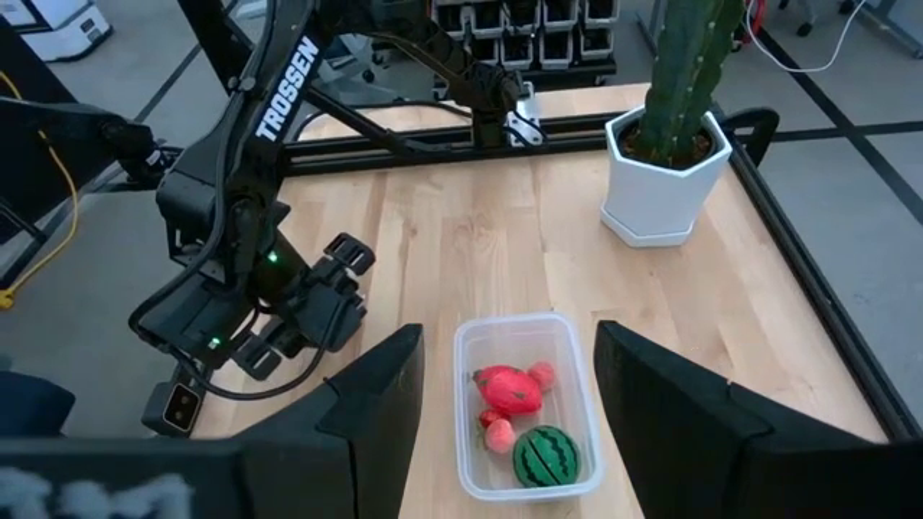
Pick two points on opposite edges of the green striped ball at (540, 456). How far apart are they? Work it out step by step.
True size: about 5.9 cm
Opposite edges: (512, 456), (579, 456)
Size in pixels = 579 - 512 = 67 px
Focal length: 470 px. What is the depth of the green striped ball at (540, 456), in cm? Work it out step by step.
Depth = focal length * true size / size in pixels = 470 * 5.9 / 67 = 41.4 cm
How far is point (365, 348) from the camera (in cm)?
56.9
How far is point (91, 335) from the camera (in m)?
1.68
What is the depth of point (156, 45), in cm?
327.2
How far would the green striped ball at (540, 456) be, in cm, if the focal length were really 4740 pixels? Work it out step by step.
Depth = focal length * true size / size in pixels = 4740 * 5.9 / 67 = 417.4 cm
